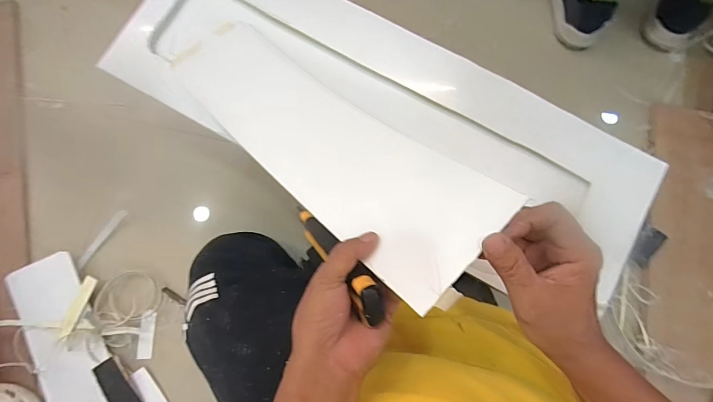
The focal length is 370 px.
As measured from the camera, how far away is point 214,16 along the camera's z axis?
1.671 ft

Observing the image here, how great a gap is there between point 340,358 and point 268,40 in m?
0.419

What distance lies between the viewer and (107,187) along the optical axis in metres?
0.751

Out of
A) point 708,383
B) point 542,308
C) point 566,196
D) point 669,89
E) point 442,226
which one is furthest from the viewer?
point 669,89

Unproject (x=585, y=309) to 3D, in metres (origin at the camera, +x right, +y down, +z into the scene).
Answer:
(0.169, 0.080, 0.271)

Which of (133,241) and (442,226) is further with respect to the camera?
(133,241)

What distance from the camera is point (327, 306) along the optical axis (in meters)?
0.284

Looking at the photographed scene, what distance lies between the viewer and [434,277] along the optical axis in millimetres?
282

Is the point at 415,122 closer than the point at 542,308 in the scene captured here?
No

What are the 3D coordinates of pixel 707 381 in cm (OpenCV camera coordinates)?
(61.7, 31.6, 64.8)

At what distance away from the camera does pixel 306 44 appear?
0.498m

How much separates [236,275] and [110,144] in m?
0.460

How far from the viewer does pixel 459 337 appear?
1.244ft

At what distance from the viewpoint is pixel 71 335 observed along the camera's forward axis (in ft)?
2.173

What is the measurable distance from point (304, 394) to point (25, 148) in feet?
2.702

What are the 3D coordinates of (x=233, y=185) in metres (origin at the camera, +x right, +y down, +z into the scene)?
(-0.272, -0.035, 0.819)

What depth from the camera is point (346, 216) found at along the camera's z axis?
353 millimetres

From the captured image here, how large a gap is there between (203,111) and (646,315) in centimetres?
82.2

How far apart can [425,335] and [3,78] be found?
96.2 centimetres

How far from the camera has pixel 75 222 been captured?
0.723 metres

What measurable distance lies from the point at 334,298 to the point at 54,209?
28.52 inches

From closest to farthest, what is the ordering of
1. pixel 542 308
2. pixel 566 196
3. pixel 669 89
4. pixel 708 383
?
1. pixel 542 308
2. pixel 566 196
3. pixel 708 383
4. pixel 669 89

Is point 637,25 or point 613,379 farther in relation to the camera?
point 637,25
